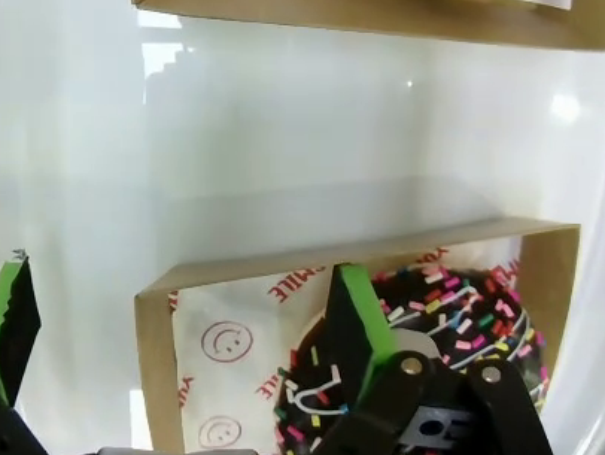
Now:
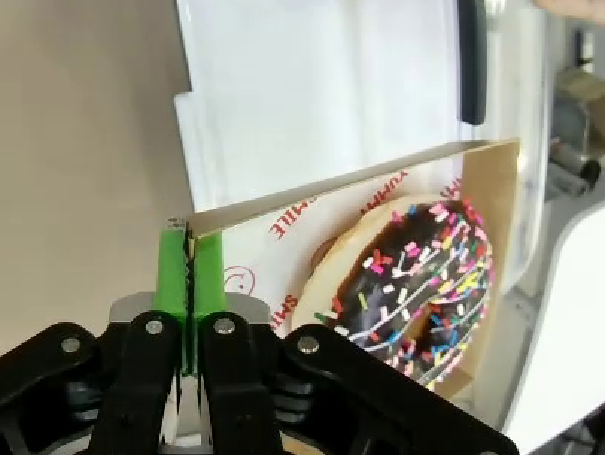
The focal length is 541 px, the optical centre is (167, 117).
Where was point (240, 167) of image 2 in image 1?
[73, 405]
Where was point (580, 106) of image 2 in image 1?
out of view
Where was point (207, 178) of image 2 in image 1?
hidden
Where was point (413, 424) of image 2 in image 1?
on the gripper
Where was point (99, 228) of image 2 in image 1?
out of view
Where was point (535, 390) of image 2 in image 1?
out of view
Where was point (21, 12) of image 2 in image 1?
out of view
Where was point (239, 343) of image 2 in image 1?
on the gripper
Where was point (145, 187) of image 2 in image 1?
out of view
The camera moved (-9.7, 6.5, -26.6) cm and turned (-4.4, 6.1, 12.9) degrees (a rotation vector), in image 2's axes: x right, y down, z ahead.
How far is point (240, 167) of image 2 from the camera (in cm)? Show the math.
In image 1: (73, 405)
Lens distortion: too large to triangulate
Depth ~ 46.5 cm
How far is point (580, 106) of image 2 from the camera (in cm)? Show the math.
In image 1: out of view, so can't triangulate
Depth ~ 115.7 cm
